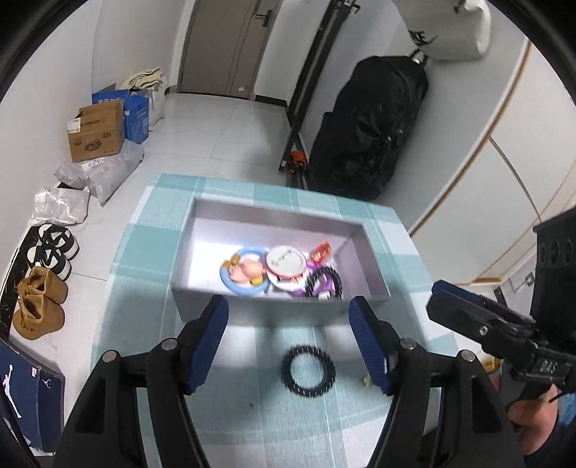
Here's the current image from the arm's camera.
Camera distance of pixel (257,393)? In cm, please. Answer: 15.5
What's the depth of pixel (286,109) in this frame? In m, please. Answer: 2.050
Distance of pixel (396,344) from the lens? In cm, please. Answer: 7.1
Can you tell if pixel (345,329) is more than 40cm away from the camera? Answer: No
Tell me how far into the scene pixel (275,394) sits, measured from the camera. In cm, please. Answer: 15.9
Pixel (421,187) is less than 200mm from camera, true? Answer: No
